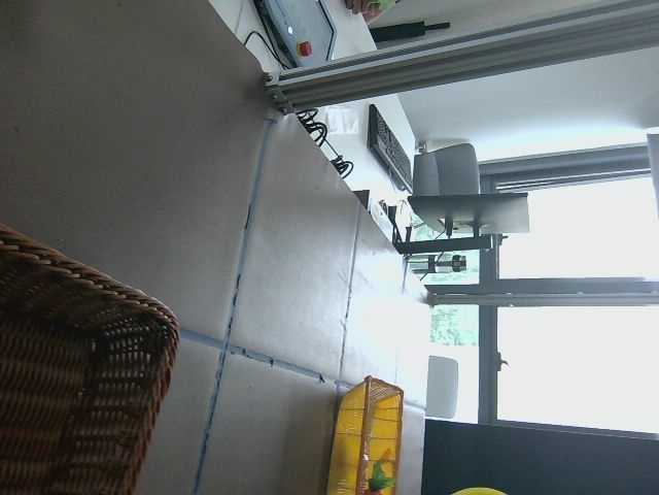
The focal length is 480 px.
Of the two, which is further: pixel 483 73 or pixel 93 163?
pixel 483 73

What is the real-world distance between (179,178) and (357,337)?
2.035ft

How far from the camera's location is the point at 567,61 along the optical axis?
1.958ft

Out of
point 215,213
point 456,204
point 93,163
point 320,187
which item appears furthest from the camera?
point 456,204

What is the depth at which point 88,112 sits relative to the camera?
1.412 feet

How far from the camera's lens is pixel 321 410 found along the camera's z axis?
86.6 cm

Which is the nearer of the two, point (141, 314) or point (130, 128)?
point (141, 314)

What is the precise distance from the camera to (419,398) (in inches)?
61.05

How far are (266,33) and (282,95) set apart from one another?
252 mm

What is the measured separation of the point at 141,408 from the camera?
394mm

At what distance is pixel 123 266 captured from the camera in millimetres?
460

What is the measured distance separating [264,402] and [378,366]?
1.746ft

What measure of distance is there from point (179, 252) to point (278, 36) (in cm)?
55.0

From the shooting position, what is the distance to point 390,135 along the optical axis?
5.356 ft

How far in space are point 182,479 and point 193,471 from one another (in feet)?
0.058

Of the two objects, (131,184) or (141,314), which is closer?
(141,314)

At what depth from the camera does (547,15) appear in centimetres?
58.5

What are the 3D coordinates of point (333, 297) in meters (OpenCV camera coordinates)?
(0.006, 0.091, 0.929)

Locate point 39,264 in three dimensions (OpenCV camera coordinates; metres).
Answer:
(-0.191, 0.009, 0.314)

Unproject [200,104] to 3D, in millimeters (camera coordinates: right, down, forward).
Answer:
(-156, -176, 578)

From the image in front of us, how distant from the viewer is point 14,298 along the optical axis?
1.128ft

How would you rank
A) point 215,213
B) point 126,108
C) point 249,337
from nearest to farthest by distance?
point 126,108 → point 215,213 → point 249,337

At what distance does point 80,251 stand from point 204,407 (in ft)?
0.804
